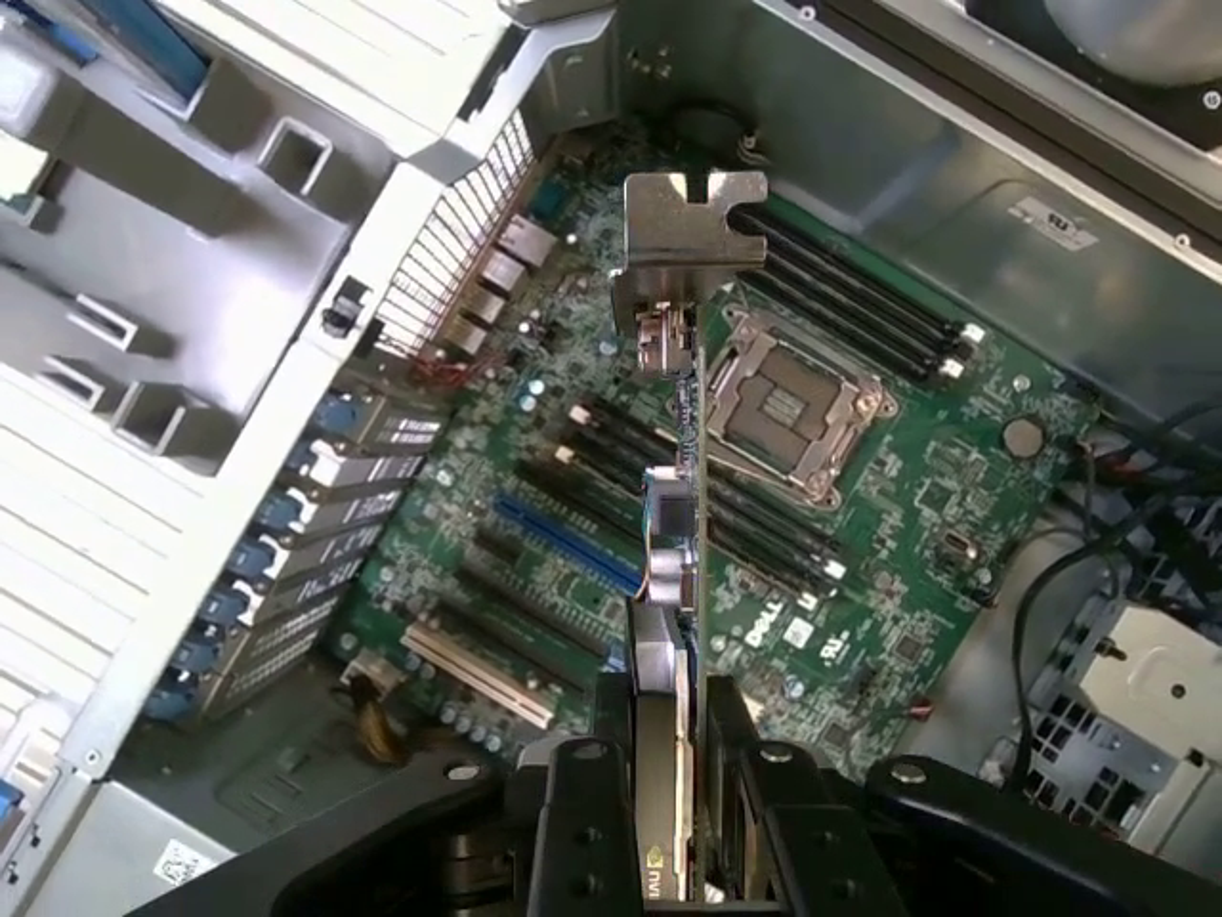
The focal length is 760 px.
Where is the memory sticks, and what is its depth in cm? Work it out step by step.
Location: (860, 308)
Edge pixels: (827, 329), (861, 267)
Size in the image = √((861 − 827)² + (329 − 267)²) = 71 px
Physical size ≈ 3.5 cm
Depth = focal length × physical size / size in the image = 760 × 3.5 / 71 = 37.5 cm
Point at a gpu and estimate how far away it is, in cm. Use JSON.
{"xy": [680, 556], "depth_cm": 16.3}
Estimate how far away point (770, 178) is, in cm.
37.7
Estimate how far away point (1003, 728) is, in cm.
39.9
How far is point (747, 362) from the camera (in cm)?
37.8
